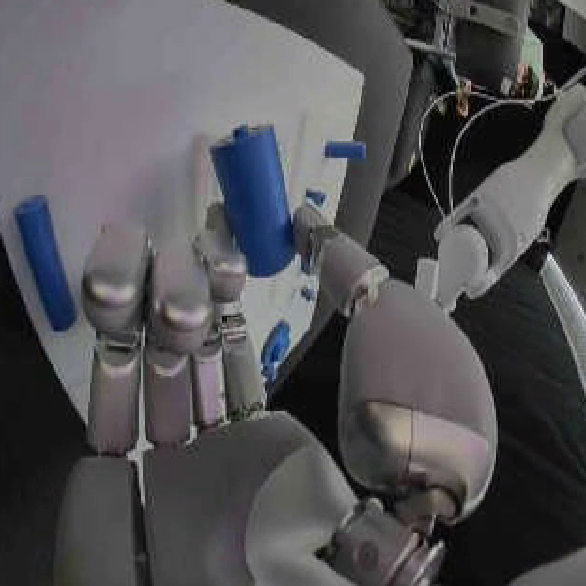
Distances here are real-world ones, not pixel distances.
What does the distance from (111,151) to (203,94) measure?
0.060 meters

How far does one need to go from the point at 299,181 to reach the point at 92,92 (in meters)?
0.201

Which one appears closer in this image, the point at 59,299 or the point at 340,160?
the point at 59,299

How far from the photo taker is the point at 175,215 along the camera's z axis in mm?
141

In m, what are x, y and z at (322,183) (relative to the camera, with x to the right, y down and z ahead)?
(0.037, -0.108, 0.299)

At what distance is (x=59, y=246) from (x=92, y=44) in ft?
0.248

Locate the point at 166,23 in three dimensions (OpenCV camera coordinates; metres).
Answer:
(-0.060, -0.105, 0.084)

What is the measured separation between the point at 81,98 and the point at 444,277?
0.398 m

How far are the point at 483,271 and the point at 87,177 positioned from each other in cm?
40.5

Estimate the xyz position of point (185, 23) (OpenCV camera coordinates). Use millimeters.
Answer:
(-53, -110, 91)

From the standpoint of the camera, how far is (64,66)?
0.057 m

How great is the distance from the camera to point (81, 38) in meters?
0.057

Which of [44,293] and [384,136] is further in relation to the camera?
[384,136]

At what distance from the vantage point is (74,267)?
95mm

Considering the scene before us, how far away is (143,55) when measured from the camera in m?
0.083

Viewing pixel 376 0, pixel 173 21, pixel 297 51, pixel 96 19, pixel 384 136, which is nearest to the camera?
pixel 96 19

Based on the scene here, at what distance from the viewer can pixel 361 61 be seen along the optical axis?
0.277 meters

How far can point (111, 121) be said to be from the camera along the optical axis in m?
0.085

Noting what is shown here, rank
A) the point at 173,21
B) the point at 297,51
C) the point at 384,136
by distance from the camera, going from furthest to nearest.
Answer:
the point at 384,136 > the point at 297,51 > the point at 173,21

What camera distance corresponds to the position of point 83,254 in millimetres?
98

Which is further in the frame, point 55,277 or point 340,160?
point 340,160

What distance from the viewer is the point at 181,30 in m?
0.092

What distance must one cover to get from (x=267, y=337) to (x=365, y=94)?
1.058 ft
